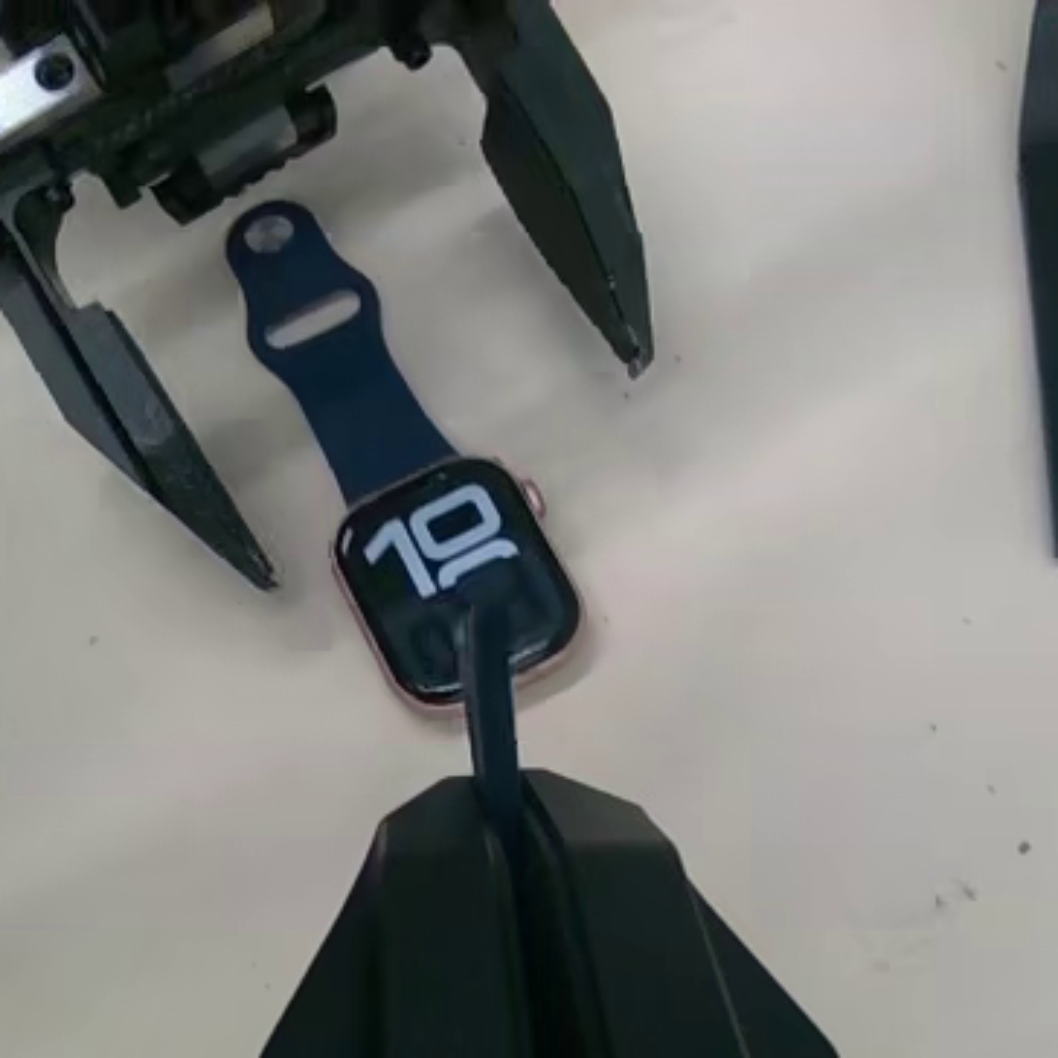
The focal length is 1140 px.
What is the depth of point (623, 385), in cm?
21.1
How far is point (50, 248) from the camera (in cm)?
18.4
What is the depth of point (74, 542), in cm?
21.9
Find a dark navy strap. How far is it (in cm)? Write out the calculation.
Location: (373, 434)
Edge pixels: (273, 372), (380, 319)
Size in the image = √((380 - 273)² + (372 - 319)²) = 119 px
Real size ≈ 2.4 cm
Distance = focal length · real size / size in the image = 1140 · 2.4 / 119 = 23.0 cm
